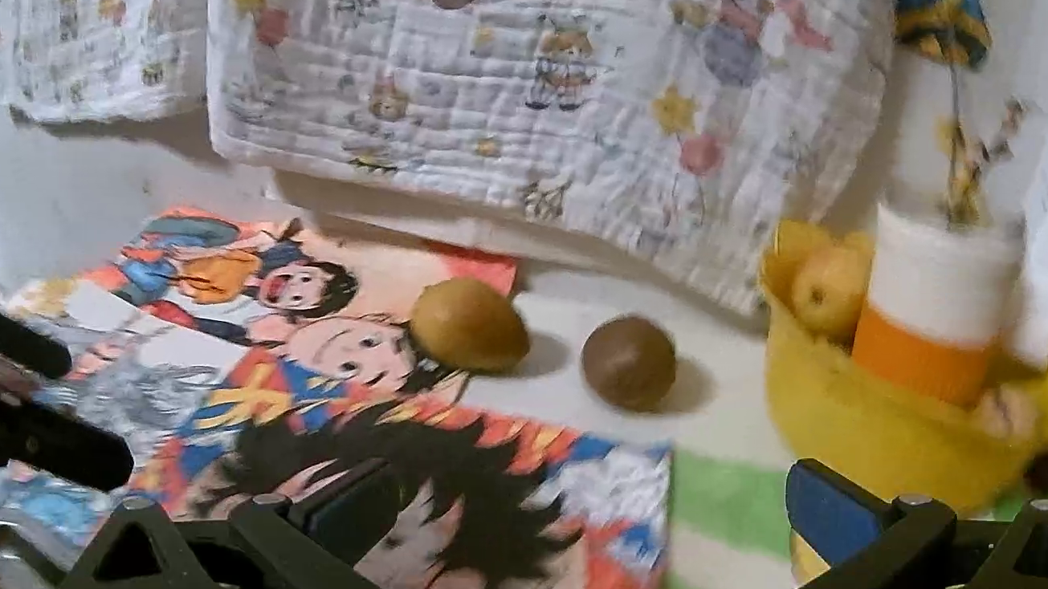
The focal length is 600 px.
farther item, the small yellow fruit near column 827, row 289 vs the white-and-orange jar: The small yellow fruit
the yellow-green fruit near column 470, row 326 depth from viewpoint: 13.5 inches
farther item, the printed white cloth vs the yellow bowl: The printed white cloth
